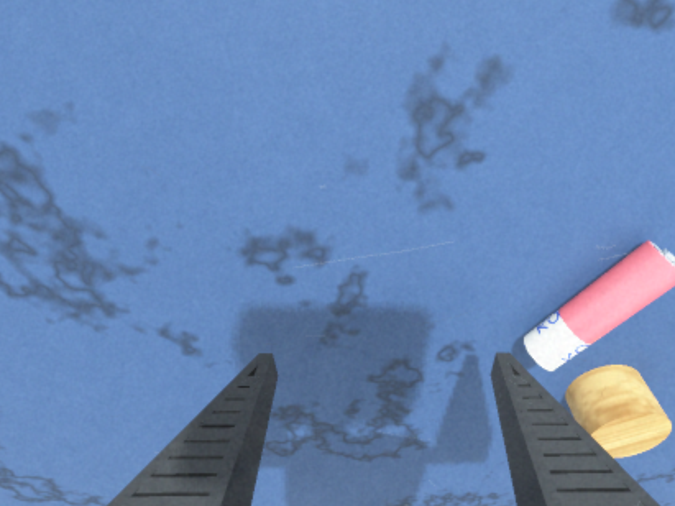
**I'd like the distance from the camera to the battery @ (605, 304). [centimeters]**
About 11.1 cm.

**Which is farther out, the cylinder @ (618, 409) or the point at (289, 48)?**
The cylinder @ (618, 409).

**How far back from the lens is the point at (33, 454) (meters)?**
About 0.195 m.

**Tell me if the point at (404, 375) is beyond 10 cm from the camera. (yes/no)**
Yes.

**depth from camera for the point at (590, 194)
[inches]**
About 4.1 in.

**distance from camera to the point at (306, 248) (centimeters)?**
About 12.1 cm.

